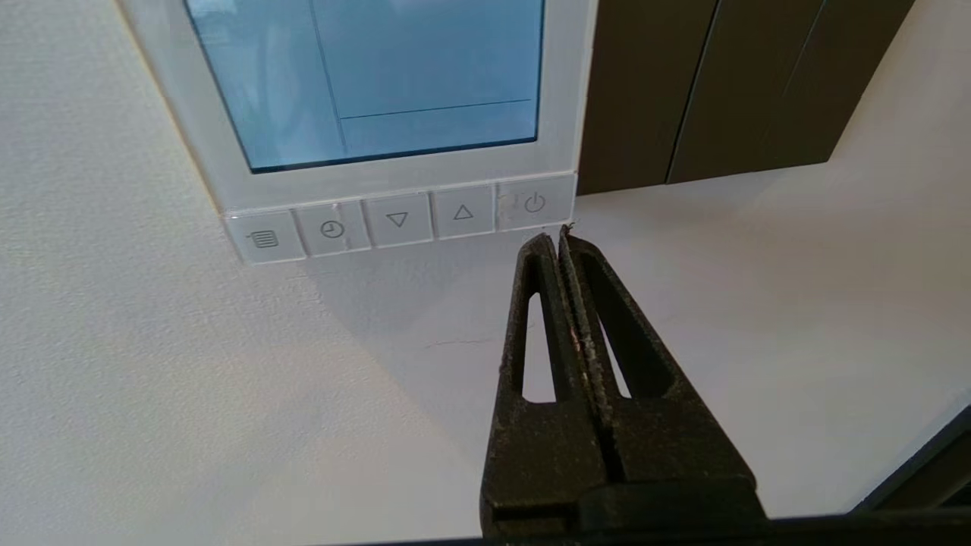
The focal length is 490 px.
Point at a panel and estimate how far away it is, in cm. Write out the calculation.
Location: (386, 179)
Edge pixels: (180, 131), (582, 131)
Apparent size = 582 - 180 = 402 px
Physical size: about 8.5 cm
Distance = focal length * physical size / apparent size = 490 * 8.5 / 402 = 10.4 cm
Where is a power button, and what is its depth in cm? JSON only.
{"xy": [534, 202], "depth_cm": 12.4}
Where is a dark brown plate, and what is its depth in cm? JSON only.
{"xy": [721, 83], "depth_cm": 12.1}
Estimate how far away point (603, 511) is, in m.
0.06
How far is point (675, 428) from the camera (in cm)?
7.6
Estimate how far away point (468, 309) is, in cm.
17.0
